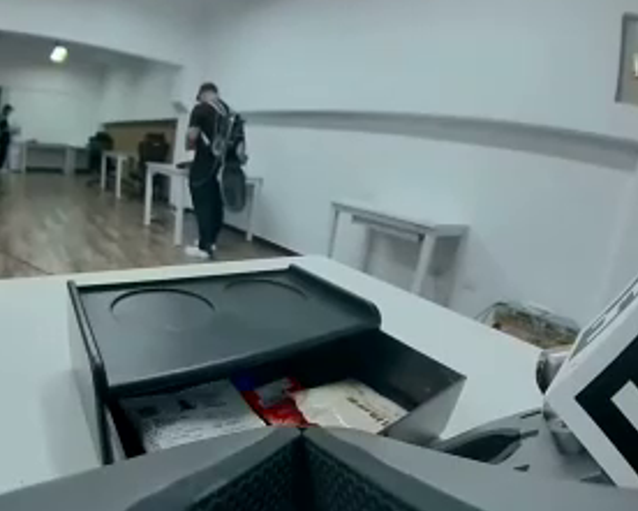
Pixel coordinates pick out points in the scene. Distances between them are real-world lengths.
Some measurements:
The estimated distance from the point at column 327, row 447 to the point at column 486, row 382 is 36 centimeters.
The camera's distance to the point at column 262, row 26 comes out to 332 centimeters.
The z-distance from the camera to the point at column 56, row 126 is 431 centimeters.
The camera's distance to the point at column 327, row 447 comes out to 9 centimeters.
